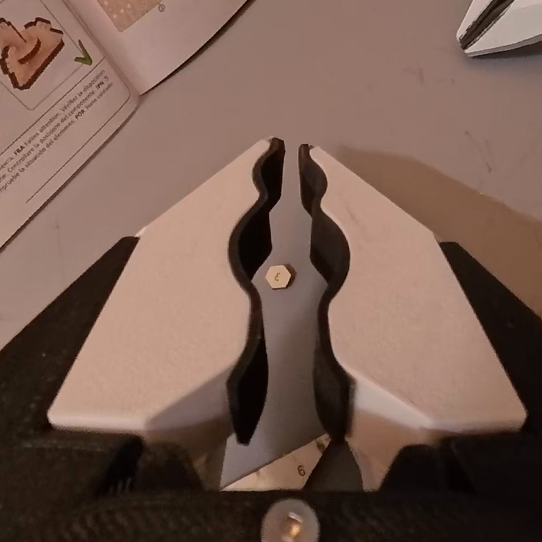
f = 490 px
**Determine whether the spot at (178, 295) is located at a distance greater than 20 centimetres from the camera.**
Nope.

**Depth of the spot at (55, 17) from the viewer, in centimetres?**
About 15.4 centimetres.

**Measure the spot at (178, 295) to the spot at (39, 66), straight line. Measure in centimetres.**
About 12.0 centimetres.

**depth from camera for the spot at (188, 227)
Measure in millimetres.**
About 100 millimetres.

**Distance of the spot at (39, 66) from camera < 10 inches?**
Yep.

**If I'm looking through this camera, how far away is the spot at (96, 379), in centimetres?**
About 7.4 centimetres.

